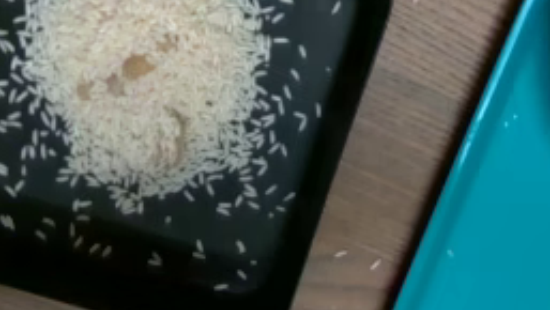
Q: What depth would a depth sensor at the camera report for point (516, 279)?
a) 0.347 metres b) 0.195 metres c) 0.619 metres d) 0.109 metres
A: a) 0.347 metres
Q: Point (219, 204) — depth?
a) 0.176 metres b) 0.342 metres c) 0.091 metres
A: b) 0.342 metres
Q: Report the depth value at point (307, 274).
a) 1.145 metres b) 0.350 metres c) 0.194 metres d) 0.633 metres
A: b) 0.350 metres
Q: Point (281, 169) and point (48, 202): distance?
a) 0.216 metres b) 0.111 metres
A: b) 0.111 metres
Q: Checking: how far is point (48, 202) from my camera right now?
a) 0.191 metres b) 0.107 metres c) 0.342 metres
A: c) 0.342 metres
